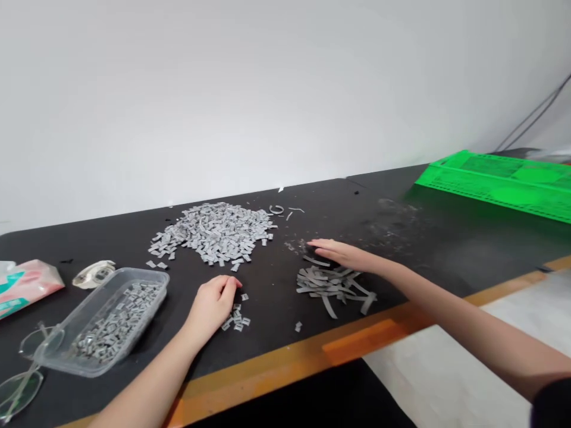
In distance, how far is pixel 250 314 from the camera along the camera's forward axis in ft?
1.048

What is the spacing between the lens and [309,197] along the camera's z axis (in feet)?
2.273

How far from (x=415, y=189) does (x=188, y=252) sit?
34.34 inches

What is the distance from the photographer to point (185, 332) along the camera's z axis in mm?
245

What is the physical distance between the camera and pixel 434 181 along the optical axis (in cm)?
83.8

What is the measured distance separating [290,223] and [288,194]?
0.637 ft

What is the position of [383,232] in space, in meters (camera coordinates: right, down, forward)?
(0.249, 0.063, 0.560)

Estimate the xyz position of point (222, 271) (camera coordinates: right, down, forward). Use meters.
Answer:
(-0.138, 0.168, 0.389)

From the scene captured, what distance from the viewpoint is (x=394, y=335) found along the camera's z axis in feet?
1.086

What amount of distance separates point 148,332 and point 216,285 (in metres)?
0.159

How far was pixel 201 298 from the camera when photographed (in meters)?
0.281

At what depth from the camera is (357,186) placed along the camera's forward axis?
2.615ft

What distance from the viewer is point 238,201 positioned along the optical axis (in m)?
0.629

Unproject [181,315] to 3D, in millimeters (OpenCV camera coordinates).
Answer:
(-187, 246, 307)

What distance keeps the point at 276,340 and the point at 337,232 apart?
0.341 m

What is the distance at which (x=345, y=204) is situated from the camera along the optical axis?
0.653m

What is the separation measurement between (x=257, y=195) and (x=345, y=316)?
498 mm

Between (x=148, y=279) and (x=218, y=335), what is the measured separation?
190 mm
